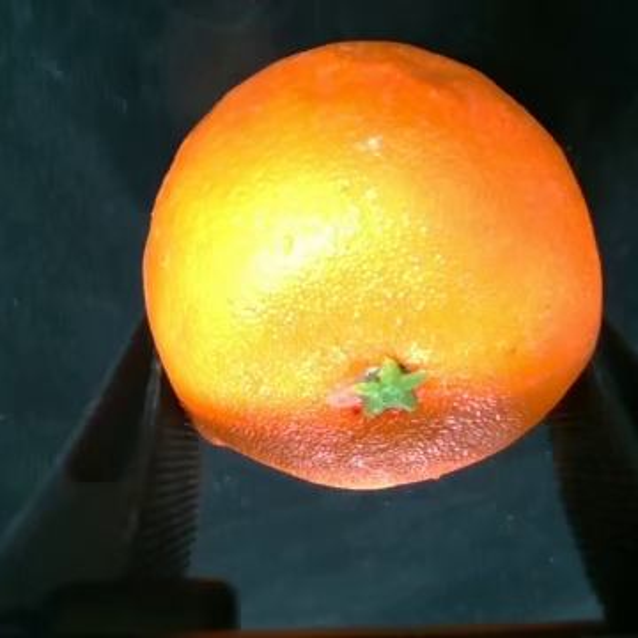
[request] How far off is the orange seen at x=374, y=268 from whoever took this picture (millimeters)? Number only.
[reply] 72
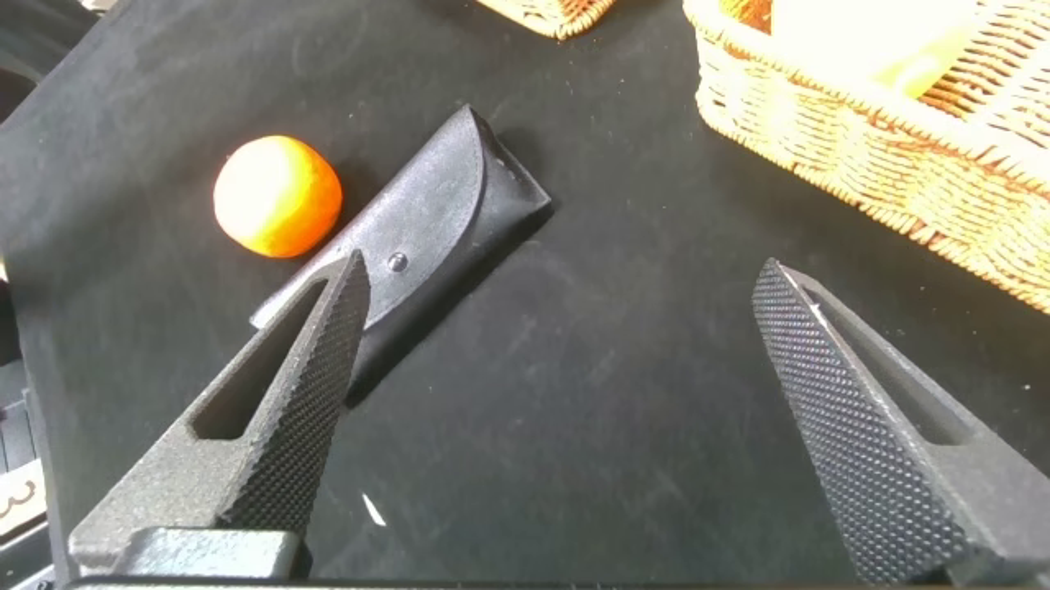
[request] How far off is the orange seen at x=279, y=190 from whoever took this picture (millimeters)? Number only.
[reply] 311
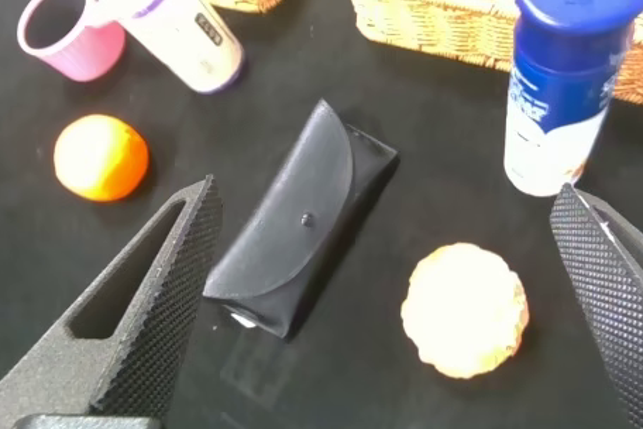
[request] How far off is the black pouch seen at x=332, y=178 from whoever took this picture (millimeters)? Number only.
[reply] 332
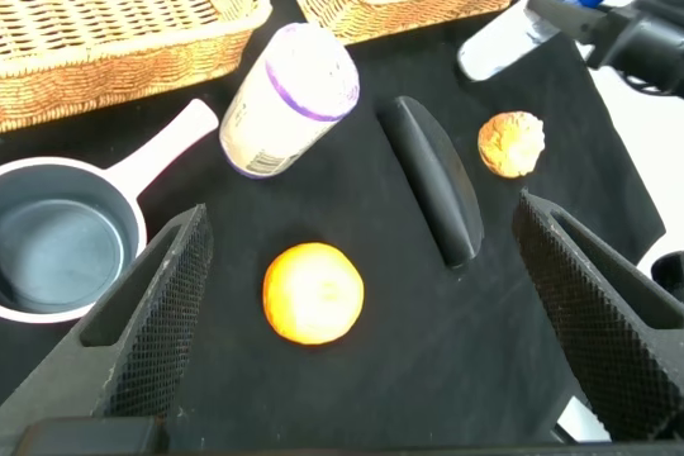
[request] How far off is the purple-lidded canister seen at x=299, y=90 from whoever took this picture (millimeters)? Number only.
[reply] 243
